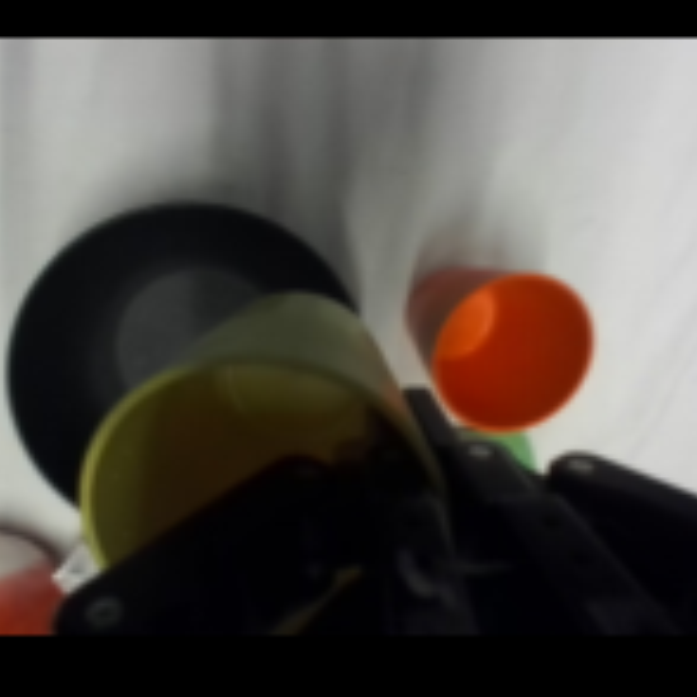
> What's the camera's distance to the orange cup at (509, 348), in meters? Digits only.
0.328
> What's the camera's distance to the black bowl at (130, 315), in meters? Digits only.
0.312
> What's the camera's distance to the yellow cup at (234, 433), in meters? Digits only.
0.184
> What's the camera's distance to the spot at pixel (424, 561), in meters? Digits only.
0.084
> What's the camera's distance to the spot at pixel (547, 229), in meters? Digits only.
0.352
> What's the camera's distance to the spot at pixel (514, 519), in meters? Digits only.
0.094
